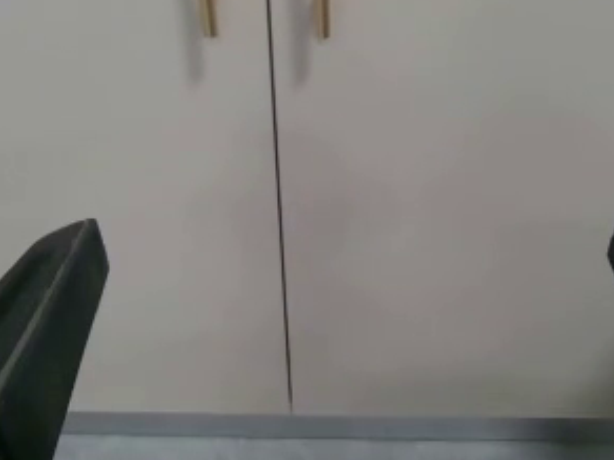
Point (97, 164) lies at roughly 61 cm from the camera.
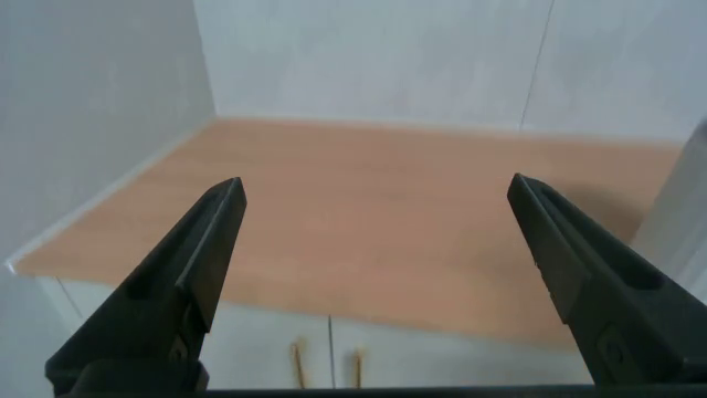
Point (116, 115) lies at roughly 64 cm from the camera.
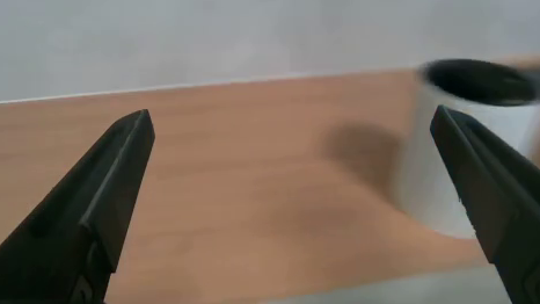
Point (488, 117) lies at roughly 41 cm from the camera.
